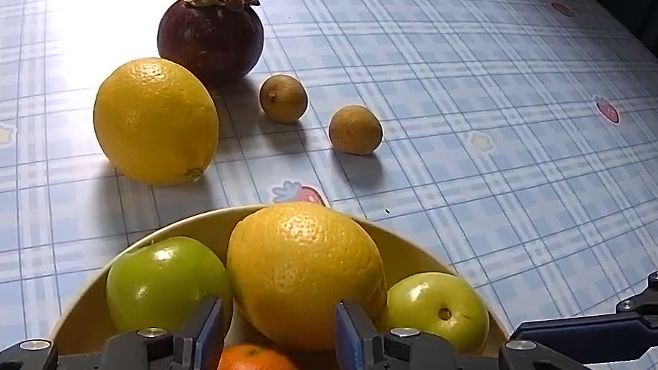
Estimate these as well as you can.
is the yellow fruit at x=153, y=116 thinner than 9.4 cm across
yes
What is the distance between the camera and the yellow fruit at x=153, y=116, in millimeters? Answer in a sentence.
From the lens, the yellow fruit at x=153, y=116 is about 222 mm away.
